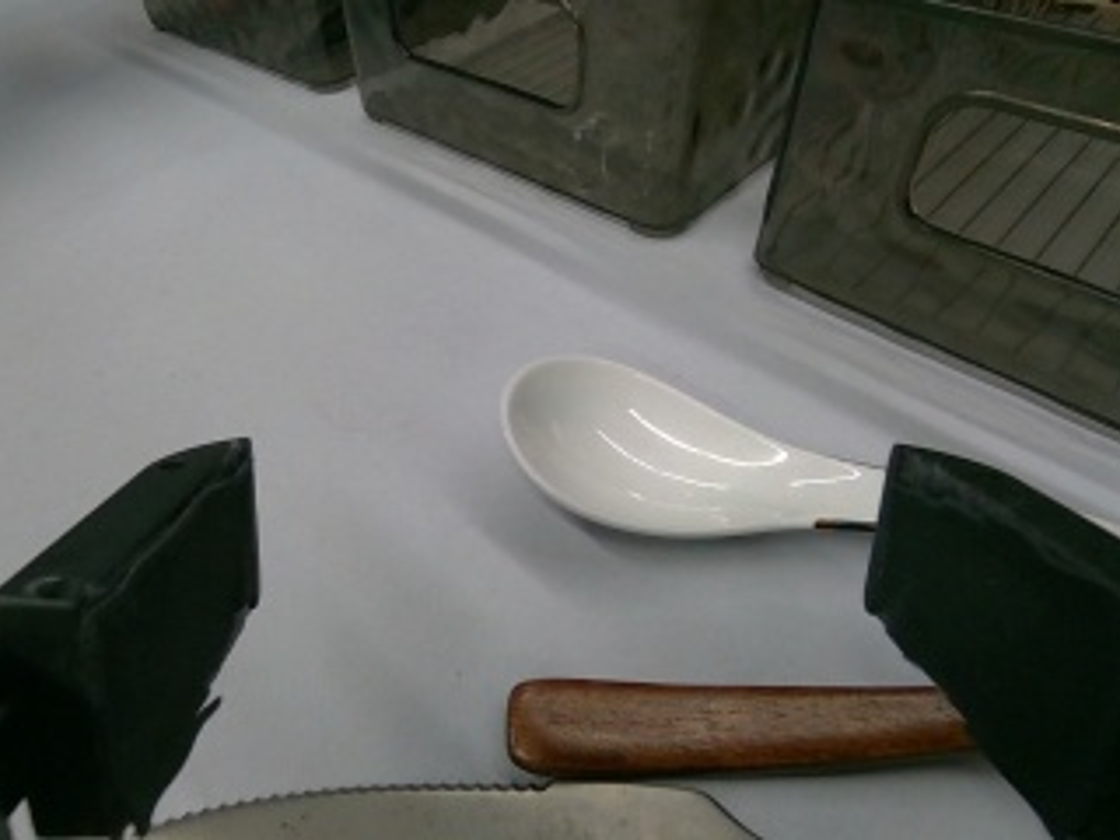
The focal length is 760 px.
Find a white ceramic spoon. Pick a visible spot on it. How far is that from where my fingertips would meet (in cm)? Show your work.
Where the fingertips would meet: at (546, 464), depth: about 11.2 cm
White ceramic spoon: at (628, 449), depth: about 16.6 cm
Forward = object depth - fingertip depth = 16.6 - 11.2 = 5.4 cm
Right of the fingertips: about 2.2 cm
Down from the fingertips: about 0.0 cm
Total distance = sqrt(forward^2 + right^2 + down^2) = sqrt(5.4^2 + 2.2^2 + 0.0^2) = 5.8 cm
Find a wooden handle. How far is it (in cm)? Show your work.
Pixel: (593, 726)
Opposite edges: (740, 687), (740, 768)
Size in the image = 768 - 687 = 81 px
Real size: about 1.3 cm
Depth = focal length * real size / size in the image = 760 * 1.3 / 81 = 12.2 cm
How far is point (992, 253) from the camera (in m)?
0.166
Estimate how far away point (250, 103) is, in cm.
32.3
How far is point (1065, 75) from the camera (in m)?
0.139
